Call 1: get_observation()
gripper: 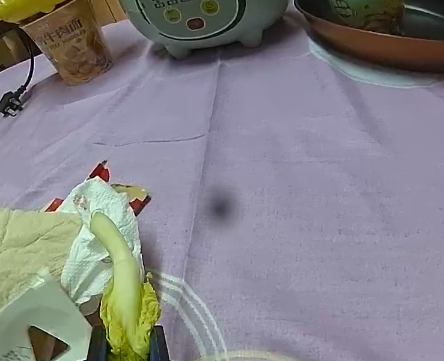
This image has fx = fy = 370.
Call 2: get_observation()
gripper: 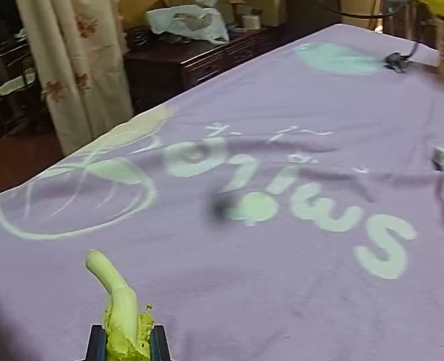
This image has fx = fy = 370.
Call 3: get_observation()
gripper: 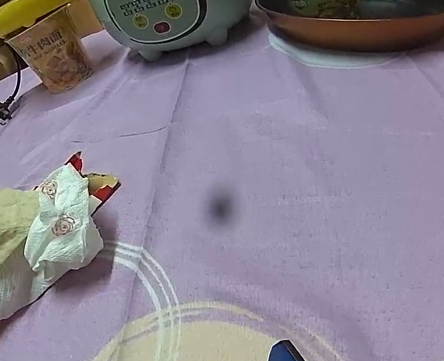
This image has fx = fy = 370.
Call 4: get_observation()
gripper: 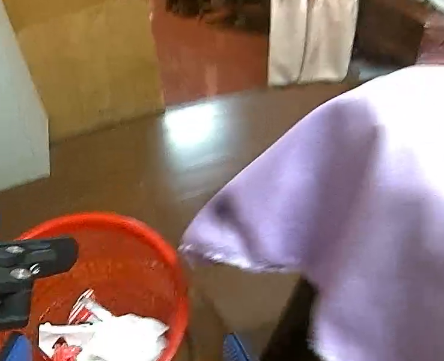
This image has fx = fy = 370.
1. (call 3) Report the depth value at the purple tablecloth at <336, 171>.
It's roughly 22.7 centimetres from the lens.
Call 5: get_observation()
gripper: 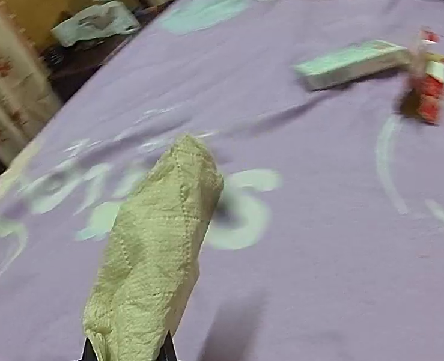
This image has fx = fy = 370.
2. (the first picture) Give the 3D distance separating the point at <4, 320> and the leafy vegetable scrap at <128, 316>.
Estimated: 7.4 centimetres.
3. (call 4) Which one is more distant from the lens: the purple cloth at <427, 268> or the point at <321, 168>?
The point at <321, 168>, it's more distant.
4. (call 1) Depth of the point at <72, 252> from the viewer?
I'd say 16.2 centimetres.
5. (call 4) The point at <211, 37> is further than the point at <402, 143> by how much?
I'd say 222.3 centimetres.
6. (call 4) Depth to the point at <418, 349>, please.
It's about 13.9 centimetres away.
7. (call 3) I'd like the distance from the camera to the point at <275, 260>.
19.0 centimetres or so.
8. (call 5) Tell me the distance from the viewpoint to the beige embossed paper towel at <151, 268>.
10.3 centimetres.
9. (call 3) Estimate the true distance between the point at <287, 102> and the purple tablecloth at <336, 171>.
The distance is about 9.5 centimetres.
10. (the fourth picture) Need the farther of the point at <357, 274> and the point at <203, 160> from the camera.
The point at <203, 160>, by depth.
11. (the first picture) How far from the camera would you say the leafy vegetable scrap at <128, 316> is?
Depth: 11.1 centimetres.
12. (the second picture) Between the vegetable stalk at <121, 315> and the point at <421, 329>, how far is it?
About 20.2 centimetres.
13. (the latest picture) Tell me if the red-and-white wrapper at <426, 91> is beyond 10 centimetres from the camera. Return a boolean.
true
